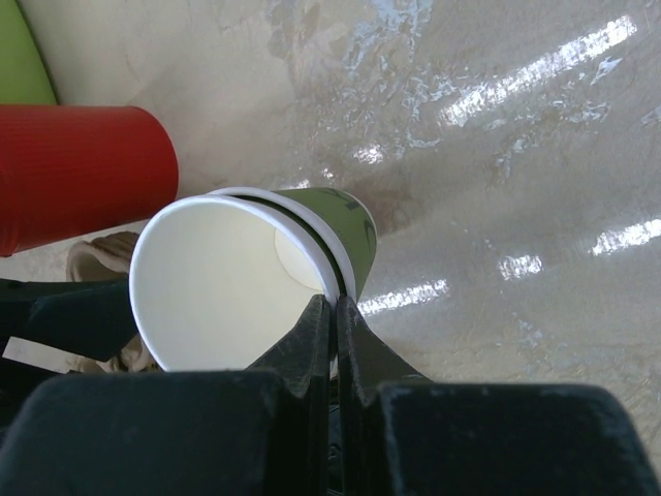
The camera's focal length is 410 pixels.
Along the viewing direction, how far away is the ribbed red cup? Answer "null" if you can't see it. 29.6 centimetres
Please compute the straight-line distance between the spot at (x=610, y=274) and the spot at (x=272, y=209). 20.7 centimetres
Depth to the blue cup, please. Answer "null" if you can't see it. null
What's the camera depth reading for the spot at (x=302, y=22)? 27.6 centimetres
